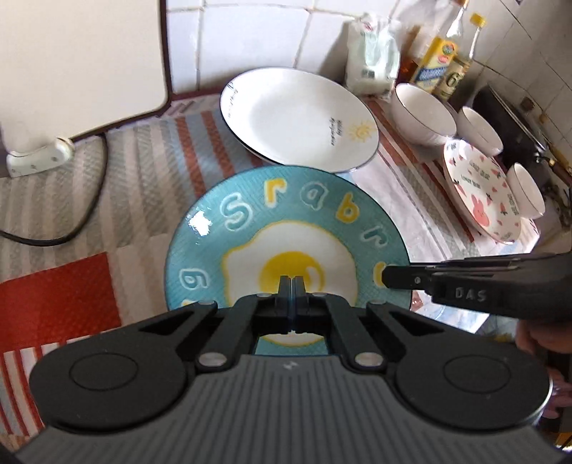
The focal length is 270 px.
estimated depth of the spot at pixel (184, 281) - 19 centimetres
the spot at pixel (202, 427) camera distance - 4 centimetres
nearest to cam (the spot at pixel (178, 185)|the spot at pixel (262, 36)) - The spot at pixel (178, 185)
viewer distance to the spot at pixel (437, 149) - 40 centimetres
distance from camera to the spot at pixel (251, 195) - 24 centimetres
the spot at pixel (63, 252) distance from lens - 18 centimetres
